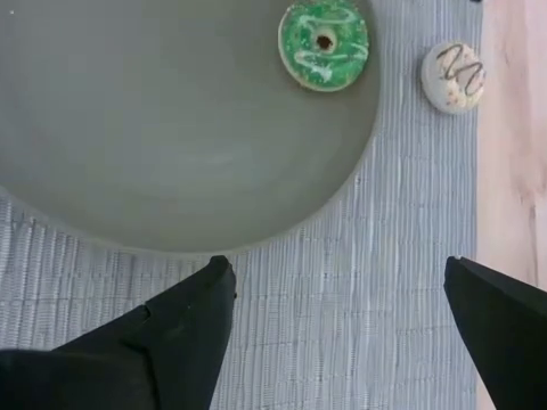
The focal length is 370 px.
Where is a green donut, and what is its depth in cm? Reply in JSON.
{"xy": [321, 32], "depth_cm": 18.8}
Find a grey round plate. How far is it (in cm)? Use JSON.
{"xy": [129, 113], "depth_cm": 16.2}
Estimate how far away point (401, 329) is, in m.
0.23
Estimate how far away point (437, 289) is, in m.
0.24
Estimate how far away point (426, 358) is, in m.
0.23
